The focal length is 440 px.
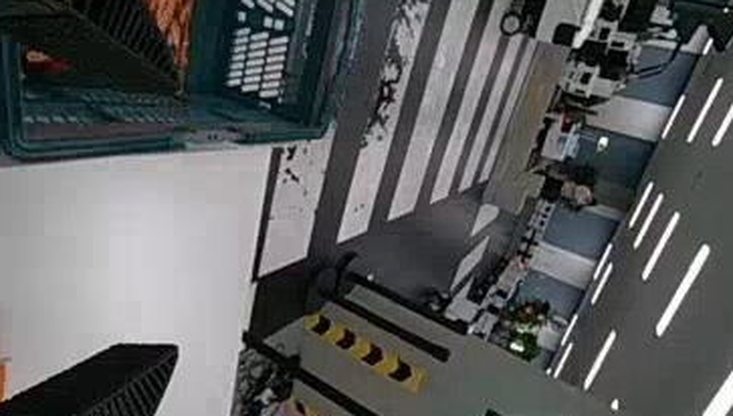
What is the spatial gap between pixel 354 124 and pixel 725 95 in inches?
328.40

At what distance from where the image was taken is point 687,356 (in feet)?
14.655

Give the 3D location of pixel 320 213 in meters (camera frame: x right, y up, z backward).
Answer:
(-0.260, -0.029, -2.417)

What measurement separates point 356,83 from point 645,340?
585.7cm

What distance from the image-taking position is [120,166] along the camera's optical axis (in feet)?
1.433

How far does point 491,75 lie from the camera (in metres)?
4.410

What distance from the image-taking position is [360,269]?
128.97 inches

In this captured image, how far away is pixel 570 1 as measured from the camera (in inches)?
147.84

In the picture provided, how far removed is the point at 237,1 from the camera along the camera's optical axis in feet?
1.557

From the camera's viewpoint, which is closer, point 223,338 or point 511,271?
point 223,338

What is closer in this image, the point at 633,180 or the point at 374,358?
the point at 374,358

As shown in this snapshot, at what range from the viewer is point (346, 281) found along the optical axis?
3.059 m

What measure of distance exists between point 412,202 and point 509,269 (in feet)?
29.714

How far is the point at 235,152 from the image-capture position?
57.7 centimetres

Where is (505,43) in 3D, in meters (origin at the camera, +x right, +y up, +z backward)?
(1.379, 1.641, -4.461)

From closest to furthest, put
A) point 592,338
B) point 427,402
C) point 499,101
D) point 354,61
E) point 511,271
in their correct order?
1. point 354,61
2. point 427,402
3. point 499,101
4. point 592,338
5. point 511,271

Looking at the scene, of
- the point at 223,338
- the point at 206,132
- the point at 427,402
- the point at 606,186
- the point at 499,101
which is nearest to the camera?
the point at 206,132

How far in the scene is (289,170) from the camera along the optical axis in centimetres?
202.7

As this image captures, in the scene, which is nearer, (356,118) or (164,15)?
(164,15)

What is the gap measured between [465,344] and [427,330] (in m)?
0.274

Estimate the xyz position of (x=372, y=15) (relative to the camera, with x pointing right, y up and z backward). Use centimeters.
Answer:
(2.6, 94.1, -215.4)

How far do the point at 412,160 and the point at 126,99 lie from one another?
309.5cm

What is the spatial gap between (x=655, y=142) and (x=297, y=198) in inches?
532.30
